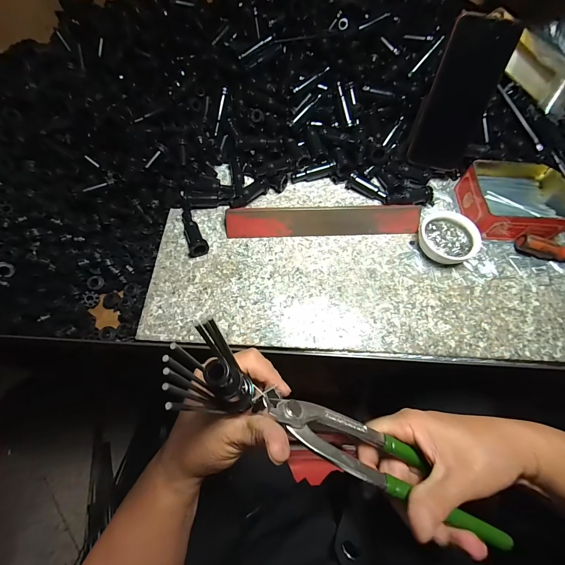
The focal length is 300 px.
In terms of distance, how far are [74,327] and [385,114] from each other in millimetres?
538

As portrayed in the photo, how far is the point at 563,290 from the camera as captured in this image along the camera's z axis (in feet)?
1.250

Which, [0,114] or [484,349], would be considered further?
[0,114]

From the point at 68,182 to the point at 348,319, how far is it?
1.301 feet

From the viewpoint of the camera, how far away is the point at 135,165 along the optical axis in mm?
397

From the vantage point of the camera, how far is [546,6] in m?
0.460

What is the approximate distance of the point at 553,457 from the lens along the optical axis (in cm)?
21.8

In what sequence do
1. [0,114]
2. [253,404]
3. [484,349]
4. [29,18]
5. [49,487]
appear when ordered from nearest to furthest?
[253,404] < [484,349] < [0,114] < [29,18] < [49,487]

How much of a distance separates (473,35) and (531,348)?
37.2 centimetres

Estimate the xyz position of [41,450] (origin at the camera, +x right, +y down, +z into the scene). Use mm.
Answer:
(-800, 557, 986)

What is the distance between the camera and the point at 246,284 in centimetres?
36.9

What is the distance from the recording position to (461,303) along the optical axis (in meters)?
0.368

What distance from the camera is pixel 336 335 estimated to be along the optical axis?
13.48 inches

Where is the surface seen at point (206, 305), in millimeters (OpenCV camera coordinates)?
(-90, 28, 354)

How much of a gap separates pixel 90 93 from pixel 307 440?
0.514 m

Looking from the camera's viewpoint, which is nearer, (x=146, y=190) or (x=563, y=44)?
(x=146, y=190)

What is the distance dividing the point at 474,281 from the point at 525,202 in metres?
0.157

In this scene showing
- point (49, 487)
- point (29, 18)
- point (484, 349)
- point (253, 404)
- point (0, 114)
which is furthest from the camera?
point (49, 487)

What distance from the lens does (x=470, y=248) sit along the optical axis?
38.3 centimetres

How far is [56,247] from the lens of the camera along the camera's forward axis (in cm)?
36.3

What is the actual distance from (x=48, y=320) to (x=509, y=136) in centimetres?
68.4

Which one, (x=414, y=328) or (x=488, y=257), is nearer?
(x=414, y=328)

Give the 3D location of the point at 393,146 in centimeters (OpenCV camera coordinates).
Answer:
(16.5, -20.1, 44.2)
